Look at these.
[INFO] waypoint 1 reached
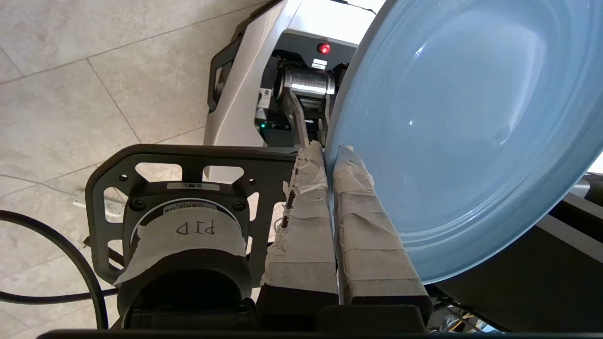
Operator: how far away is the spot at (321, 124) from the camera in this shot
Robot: 36.3 inches
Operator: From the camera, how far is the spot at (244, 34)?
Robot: 31.0 inches
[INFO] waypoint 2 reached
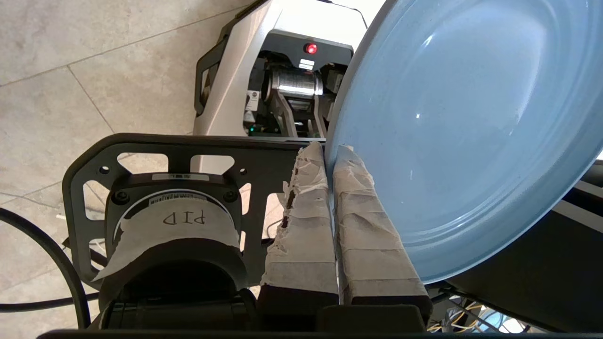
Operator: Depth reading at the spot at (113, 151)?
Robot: 8.8 inches
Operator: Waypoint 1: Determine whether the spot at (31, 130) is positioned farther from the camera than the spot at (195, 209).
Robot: Yes
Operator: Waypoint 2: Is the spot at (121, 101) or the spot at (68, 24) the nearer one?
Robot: The spot at (68, 24)
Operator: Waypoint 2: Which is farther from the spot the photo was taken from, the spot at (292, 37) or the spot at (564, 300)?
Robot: The spot at (292, 37)
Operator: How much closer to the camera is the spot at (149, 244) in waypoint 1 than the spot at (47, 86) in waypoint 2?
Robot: 26.4 inches
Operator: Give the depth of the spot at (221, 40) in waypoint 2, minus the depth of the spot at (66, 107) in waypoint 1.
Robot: -5.6 inches
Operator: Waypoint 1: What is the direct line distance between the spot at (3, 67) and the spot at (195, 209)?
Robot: 40.7 inches
